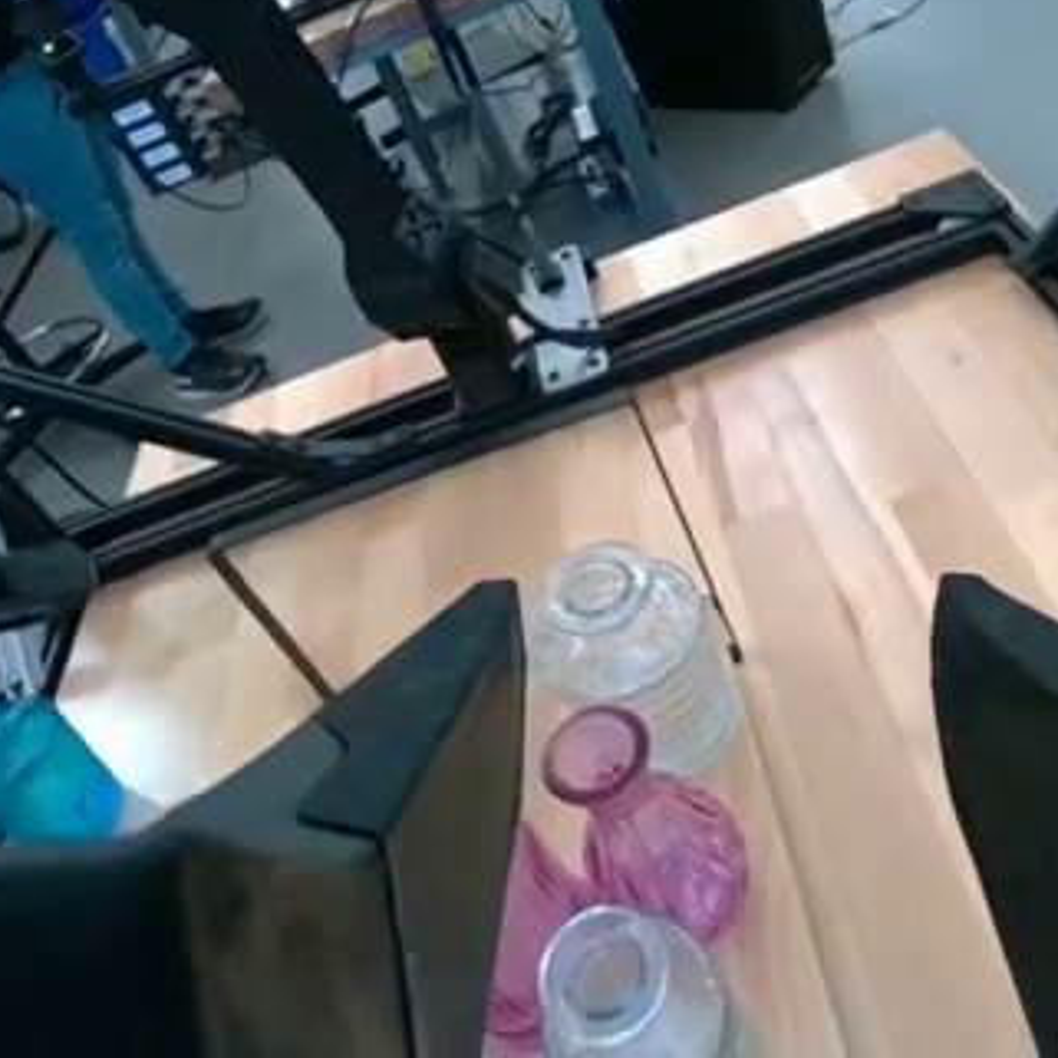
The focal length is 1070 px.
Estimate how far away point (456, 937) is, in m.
0.079
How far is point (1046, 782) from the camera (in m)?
0.079
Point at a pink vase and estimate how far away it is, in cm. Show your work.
Pixel: (660, 838)
Opposite edges: (591, 878), (691, 782)
Span in the image = √((691 − 591)² + (878 − 782)²) = 139 px
Real span ≈ 4.9 cm
Distance from the camera = focal length × real span / span in the image = 1070 × 4.9 / 139 = 37.7 cm
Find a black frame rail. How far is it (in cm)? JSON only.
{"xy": [954, 222], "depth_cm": 73.9}
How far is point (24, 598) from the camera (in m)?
0.372
